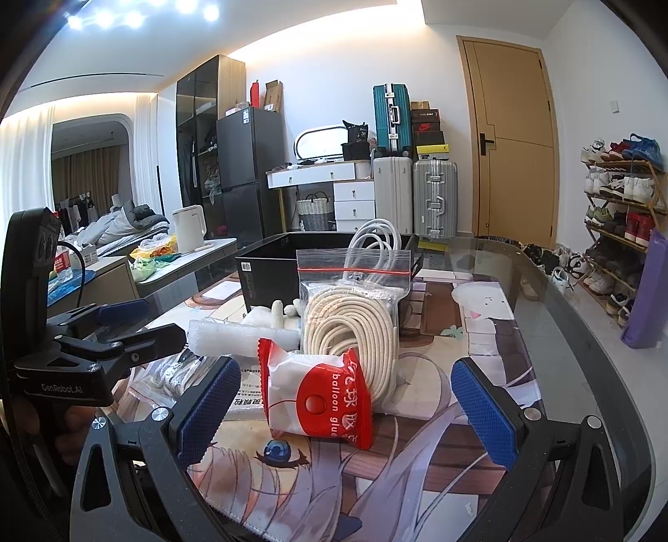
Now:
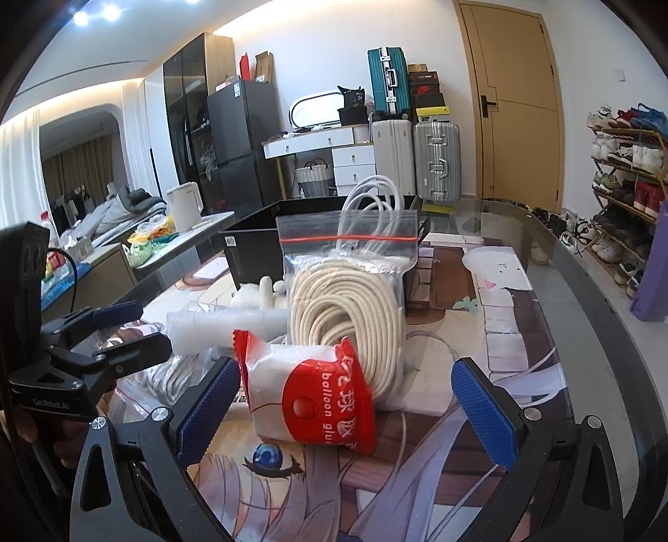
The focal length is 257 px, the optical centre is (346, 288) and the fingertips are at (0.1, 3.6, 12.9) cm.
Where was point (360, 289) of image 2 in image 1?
[364, 312]
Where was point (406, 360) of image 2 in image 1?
[399, 375]
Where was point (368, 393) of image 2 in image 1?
[368, 395]
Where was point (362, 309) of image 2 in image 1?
[364, 328]
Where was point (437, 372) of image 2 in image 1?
[426, 386]
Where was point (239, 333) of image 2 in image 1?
[264, 341]
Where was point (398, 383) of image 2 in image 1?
[391, 391]
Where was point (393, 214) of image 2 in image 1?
[391, 252]
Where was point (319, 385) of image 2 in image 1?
[329, 384]
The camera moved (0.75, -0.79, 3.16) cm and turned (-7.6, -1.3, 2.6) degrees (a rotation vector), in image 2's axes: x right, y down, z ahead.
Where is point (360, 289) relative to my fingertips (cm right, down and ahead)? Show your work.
Same point in image 1: (364, 312)
Lens distortion: too large to triangulate
Depth ~ 12.9 cm
Right of the camera = (x - centre x) * depth / focal length = (360 - 346) * 12.9 / 257 = 0.7 cm
Down from the camera = (y - centre y) * depth / focal length = (289 - 288) * 12.9 / 257 = 0.1 cm
Offset = (right, down, depth) - fingertips = (0.7, 0.1, 12.9) - (0.1, 3.6, 12.9) = (0.6, -3.5, 0.0) cm
Between the fingers? no
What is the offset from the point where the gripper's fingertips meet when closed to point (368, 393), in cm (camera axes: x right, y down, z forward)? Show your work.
Same point in image 1: (368, 395)
Lens distortion: small
Corrected for the turn = (368, 395) rotated by (7.6, 1.3, -2.6) degrees = (377, 356)
Shift in y = 356 - 393 = -37 px
Pixels from centre = 356 - 288 = 68 px
Depth = (focal length * move down - pixels from centre * move ahead) / shift = (257 * (-0.79) - 68 * 3.16) / (-37) = (-203.03 - 214.88) / (-37) = -417.91 / (-37) = 11.3 cm
Right of the camera ~ 1.0 cm
Down from the camera ~ 4.9 cm
Offset = (right, down, depth) - fingertips = (1.0, 4.9, 11.3) - (0.1, 3.6, 12.9) = (0.9, 1.3, -1.6) cm
Between the fingers? yes
